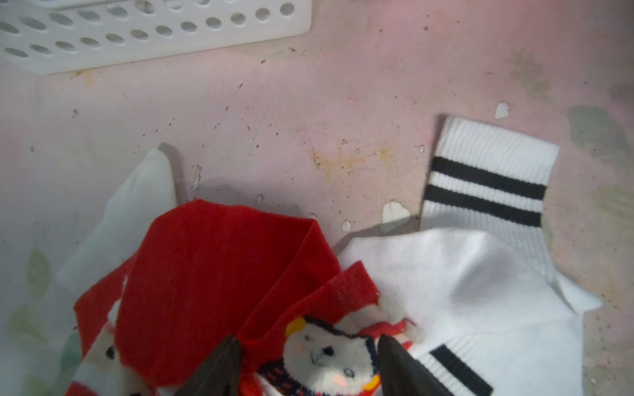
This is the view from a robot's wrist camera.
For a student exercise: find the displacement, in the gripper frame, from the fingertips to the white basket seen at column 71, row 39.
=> left: 5.2 inches, up: 4.5 inches and forward: 3.5 inches
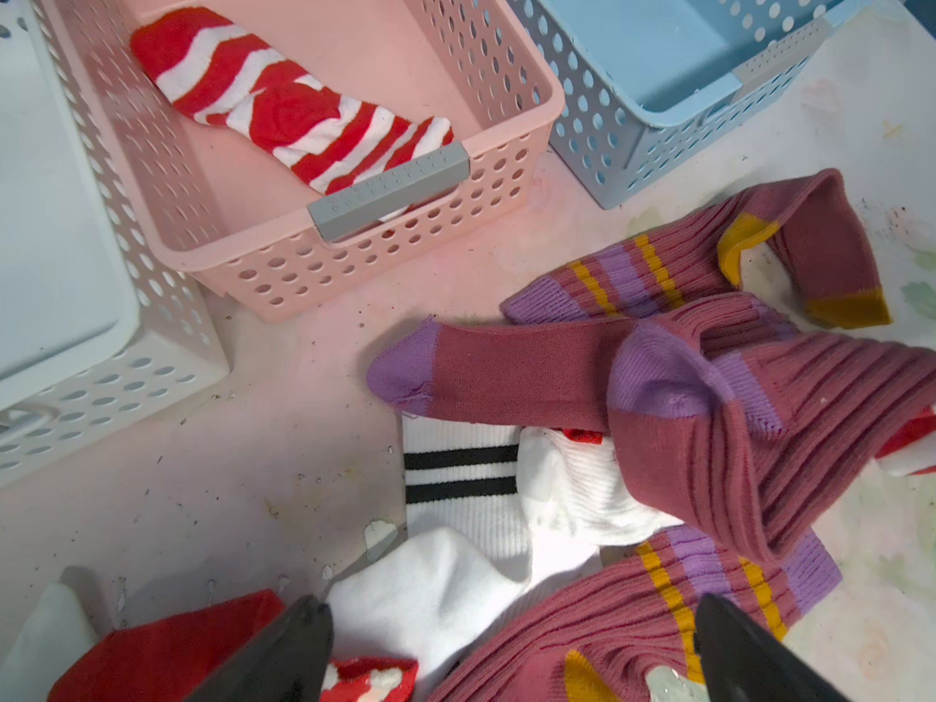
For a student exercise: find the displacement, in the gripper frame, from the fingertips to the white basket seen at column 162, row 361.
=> left: 6.7 inches, up: 0.3 inches and forward: 4.3 inches
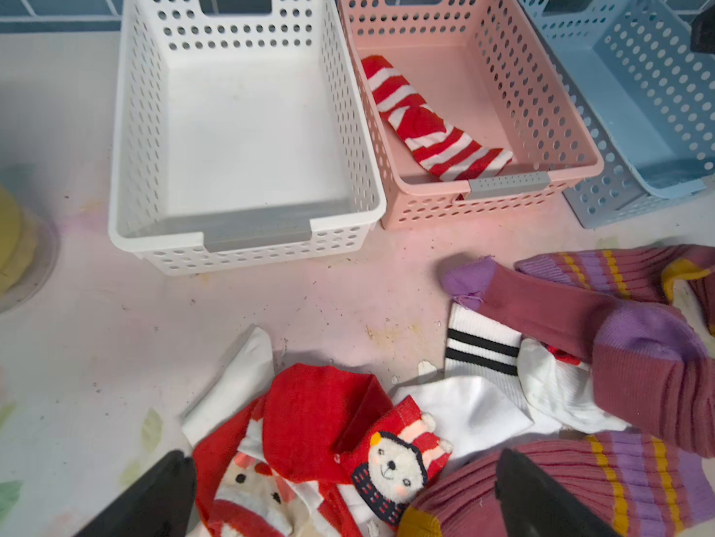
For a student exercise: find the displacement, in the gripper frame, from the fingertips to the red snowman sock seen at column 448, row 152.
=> right: 4.8 inches, up: 1.1 inches and forward: 13.4 inches
